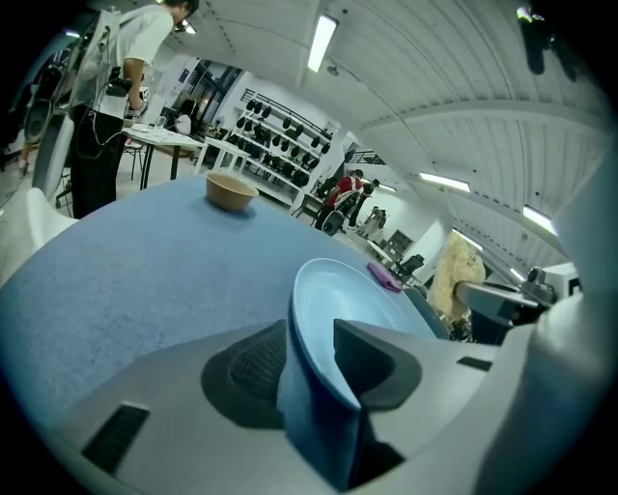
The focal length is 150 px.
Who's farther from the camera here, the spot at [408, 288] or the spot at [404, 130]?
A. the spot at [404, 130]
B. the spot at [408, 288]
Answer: A
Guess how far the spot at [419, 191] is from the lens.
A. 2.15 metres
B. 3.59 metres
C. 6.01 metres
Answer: B
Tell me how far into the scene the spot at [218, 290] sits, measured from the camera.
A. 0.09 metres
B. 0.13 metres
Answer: B
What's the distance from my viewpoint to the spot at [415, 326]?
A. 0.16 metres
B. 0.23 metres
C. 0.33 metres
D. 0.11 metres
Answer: C
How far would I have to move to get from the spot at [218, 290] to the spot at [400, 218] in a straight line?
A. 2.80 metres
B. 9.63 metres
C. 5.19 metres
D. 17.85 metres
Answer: C
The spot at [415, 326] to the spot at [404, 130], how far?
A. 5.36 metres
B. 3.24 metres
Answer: B
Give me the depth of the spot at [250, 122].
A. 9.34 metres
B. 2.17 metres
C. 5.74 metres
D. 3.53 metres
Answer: B
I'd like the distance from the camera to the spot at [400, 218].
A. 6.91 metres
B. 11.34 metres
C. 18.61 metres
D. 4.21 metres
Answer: D
